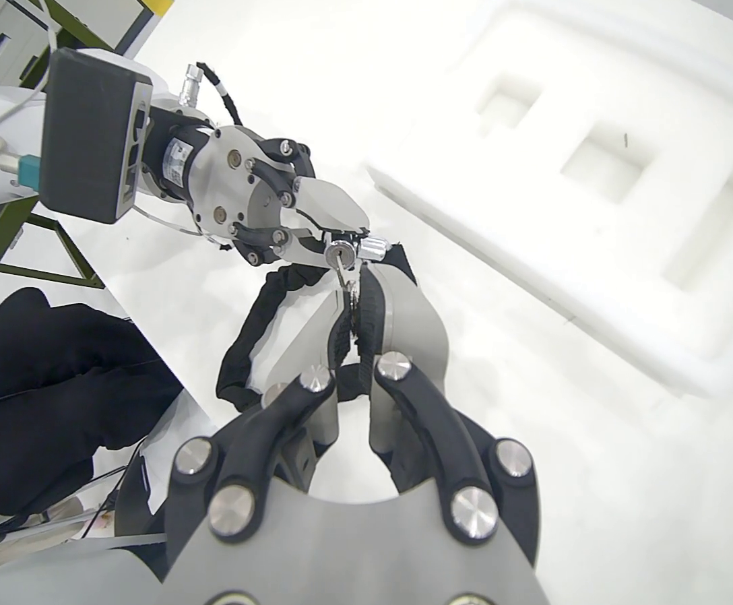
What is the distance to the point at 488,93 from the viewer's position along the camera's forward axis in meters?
0.257

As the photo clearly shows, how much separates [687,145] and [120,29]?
225.9 centimetres

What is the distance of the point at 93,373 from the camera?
21.12 inches

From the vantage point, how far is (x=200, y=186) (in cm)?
21.4

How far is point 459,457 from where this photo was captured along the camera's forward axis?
0.067m

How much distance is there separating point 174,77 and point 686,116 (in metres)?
0.551

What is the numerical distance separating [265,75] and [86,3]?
1829 mm

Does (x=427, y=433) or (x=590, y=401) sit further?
(x=590, y=401)

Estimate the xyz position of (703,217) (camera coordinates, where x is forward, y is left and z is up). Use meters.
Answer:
(0.204, -0.232, 0.058)

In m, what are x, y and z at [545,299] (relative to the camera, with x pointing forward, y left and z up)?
(0.255, -0.142, 0.002)

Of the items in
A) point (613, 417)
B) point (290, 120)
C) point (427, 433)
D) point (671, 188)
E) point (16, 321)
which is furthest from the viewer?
point (16, 321)

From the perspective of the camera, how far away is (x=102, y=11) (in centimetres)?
132.3

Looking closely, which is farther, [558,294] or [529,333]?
[529,333]

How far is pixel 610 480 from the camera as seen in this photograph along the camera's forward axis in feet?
0.776

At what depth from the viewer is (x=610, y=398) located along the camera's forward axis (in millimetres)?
241

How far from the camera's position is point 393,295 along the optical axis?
105 mm

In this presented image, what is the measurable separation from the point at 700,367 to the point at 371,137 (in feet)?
1.055

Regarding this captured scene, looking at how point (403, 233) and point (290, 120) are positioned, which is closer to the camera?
point (403, 233)

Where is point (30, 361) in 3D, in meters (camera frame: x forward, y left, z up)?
(0.515, 0.572, -0.101)

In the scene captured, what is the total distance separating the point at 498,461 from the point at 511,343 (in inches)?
8.43

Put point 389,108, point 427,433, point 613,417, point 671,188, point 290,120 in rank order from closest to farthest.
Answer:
point 427,433 → point 671,188 → point 613,417 → point 389,108 → point 290,120

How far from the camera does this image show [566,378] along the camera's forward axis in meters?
0.251

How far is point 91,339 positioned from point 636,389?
30.54 inches
